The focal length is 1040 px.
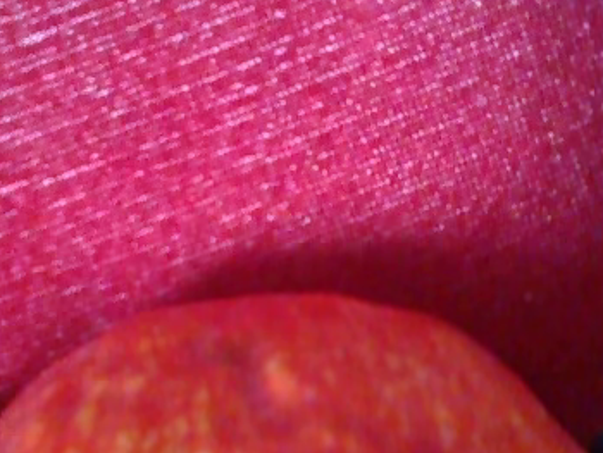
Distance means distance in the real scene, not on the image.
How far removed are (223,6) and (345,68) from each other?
0.01 meters

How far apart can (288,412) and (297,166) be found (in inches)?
1.76

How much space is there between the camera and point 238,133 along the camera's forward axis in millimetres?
121

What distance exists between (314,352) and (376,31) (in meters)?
0.04

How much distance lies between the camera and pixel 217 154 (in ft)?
0.40

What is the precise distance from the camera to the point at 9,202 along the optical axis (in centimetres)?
11.9

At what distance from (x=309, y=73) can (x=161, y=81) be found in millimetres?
17

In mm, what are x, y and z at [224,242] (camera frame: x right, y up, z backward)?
(-9, -2, -123)

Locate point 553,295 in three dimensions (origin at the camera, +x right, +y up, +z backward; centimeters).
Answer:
(3.0, -0.8, -12.8)

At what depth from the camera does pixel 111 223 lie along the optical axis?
121 millimetres

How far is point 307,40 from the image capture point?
119 millimetres

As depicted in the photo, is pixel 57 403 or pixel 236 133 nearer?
pixel 57 403

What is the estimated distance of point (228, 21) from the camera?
4.63 inches

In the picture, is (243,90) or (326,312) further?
(243,90)

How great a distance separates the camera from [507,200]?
125 millimetres

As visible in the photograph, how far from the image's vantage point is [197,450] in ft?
0.26

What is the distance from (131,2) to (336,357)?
4.9 centimetres

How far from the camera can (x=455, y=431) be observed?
8.5 centimetres

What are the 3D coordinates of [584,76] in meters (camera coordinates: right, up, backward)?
(0.032, 0.017, -0.123)

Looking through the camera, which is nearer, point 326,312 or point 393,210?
point 326,312
